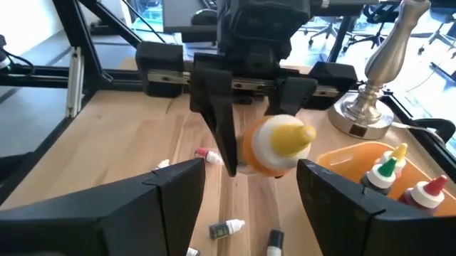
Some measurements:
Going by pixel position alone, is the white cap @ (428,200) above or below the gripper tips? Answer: Below.
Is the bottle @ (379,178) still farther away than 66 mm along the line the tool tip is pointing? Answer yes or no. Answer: Yes.
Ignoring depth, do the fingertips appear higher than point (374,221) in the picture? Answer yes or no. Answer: Yes.
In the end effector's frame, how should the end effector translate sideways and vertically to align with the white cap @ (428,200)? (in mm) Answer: 215 mm right, 113 mm down.
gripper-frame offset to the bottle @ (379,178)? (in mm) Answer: 170 mm right, 100 mm down, 147 mm forward.
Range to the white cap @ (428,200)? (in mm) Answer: 263 mm.
